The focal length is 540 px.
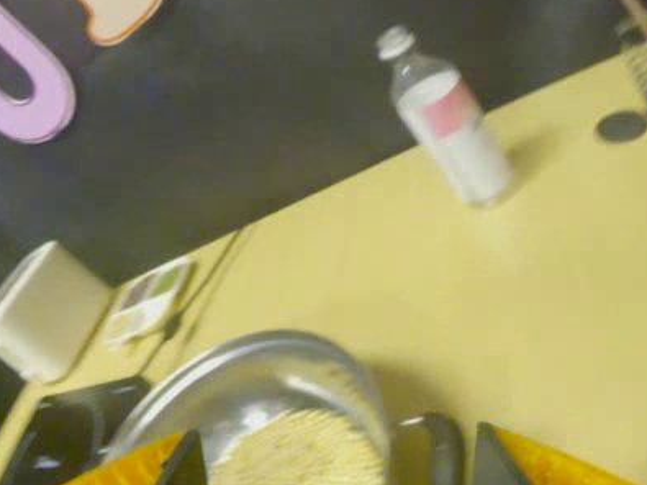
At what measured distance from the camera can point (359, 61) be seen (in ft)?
1.77

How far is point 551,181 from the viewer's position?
0.41m

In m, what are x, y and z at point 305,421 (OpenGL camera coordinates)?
(-0.014, -0.153, -0.374)

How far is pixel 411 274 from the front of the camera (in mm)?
440

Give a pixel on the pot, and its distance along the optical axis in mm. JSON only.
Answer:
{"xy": [266, 474], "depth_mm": 352}

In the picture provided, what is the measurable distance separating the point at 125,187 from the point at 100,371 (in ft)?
1.00

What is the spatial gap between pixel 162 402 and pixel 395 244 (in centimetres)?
26.1

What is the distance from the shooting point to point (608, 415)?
243 millimetres

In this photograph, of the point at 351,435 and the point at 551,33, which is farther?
the point at 551,33

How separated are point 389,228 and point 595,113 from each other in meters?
0.24

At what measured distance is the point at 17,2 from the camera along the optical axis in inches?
21.11

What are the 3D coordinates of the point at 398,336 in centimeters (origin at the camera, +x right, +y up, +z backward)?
(5.7, -8.2, -39.4)

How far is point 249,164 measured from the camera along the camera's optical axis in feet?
2.19

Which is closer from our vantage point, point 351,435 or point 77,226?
point 351,435

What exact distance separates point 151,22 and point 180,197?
0.29 m

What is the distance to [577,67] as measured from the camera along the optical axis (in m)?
0.50

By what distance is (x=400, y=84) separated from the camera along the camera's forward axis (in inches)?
15.54
